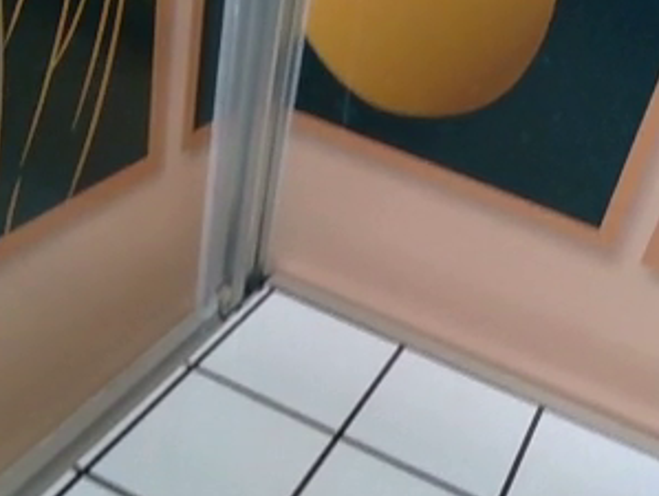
Q1. Find the difference in distance from the camera, the spot at (305,230) versus the metal corner post located at (265,7).
A1. About 0.101 m.

Q2. Is the spot at (510,82) or is the spot at (245,212) the farther one from the camera?
A2. The spot at (245,212).

Q3. Estimate the distance between the camera and the spot at (582,197).
A3. About 0.521 m.

Q4. Depth of the spot at (549,197) from the viewer?
A4. About 0.531 m.

